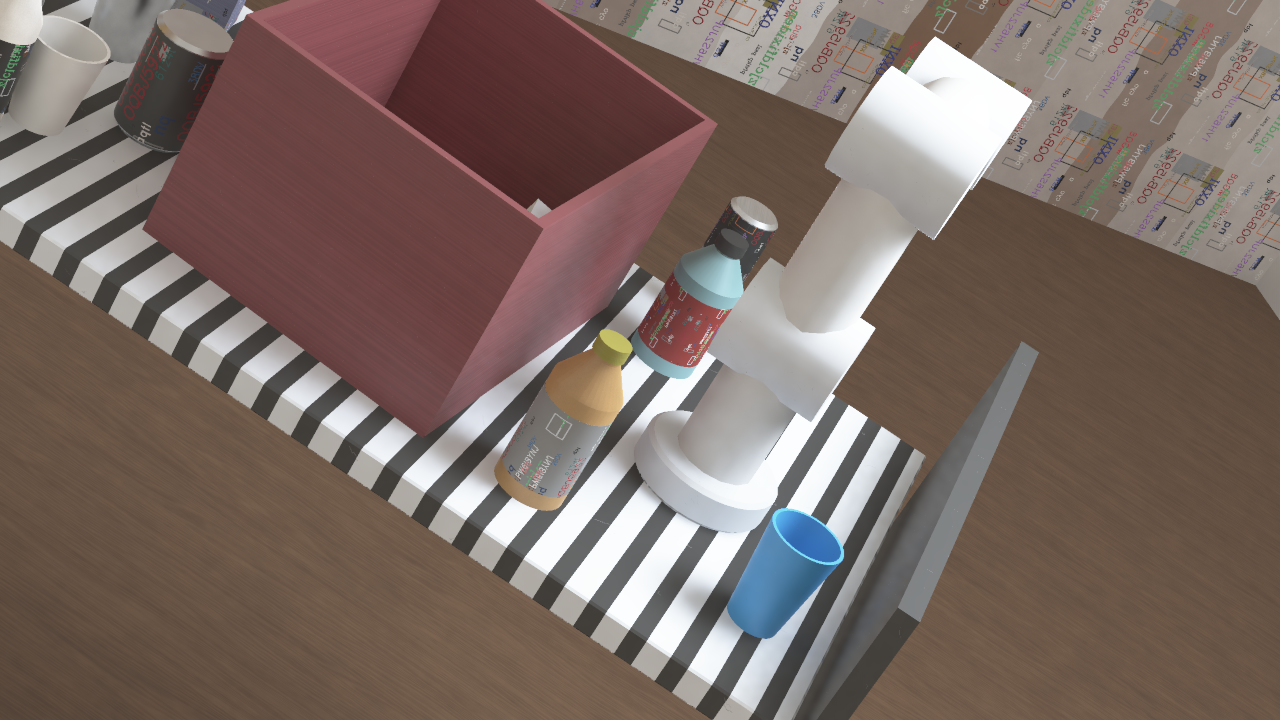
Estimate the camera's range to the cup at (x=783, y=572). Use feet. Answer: Approximately 6.6 feet
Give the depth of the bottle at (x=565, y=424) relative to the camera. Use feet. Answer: Approximately 6.5 feet
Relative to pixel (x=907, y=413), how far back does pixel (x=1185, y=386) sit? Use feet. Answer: Approximately 2.6 feet
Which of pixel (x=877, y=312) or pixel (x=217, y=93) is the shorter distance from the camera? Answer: Pixel (x=217, y=93)
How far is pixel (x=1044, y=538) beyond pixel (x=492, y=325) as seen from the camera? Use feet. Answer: Approximately 7.8 feet
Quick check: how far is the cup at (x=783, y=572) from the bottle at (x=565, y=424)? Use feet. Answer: Approximately 0.7 feet
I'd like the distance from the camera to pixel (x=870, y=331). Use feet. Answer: Approximately 6.9 feet
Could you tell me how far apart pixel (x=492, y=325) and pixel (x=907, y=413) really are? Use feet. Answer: Approximately 8.5 feet
